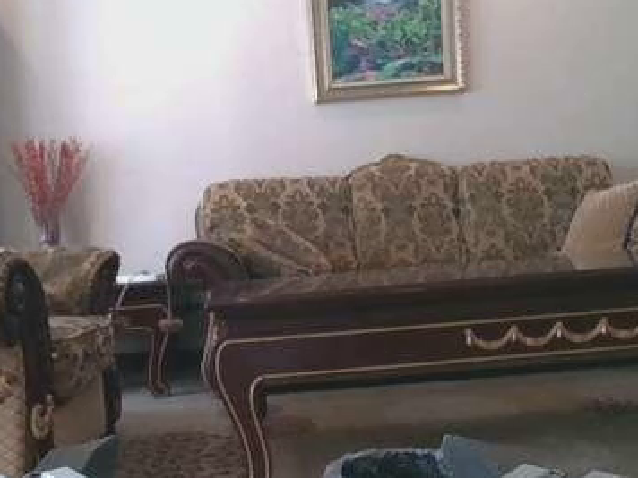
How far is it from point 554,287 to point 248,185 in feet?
6.809

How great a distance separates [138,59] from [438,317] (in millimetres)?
2667

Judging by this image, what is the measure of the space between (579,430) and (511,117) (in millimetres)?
2197

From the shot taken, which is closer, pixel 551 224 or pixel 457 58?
pixel 551 224

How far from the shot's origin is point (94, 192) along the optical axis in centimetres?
375.8

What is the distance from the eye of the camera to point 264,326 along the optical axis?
5.540 ft

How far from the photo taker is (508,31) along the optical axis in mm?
3975

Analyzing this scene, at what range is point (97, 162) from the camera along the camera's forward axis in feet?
12.341

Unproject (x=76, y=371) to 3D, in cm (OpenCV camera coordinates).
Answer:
(-62.7, 34.3, 175.0)

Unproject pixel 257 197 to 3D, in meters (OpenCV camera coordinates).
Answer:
(-0.315, -0.201, 3.540)

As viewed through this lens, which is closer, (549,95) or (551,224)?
(551,224)

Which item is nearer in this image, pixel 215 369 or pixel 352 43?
pixel 215 369

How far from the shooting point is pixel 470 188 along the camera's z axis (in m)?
3.640

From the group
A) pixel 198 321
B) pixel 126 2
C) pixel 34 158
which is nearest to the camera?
pixel 198 321

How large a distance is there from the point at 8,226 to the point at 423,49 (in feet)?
8.004

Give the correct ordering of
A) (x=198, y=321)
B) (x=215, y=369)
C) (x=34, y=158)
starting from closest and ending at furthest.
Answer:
(x=215, y=369) < (x=198, y=321) < (x=34, y=158)

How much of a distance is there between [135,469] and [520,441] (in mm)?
1132

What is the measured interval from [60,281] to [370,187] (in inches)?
71.80

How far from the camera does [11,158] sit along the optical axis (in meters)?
3.715

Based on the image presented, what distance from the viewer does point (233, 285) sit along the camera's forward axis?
234.8 centimetres

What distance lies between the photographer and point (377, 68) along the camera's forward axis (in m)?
3.902

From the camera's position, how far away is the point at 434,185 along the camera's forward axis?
3651 mm

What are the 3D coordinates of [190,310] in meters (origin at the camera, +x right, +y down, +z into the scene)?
(-0.592, 0.332, 3.197)
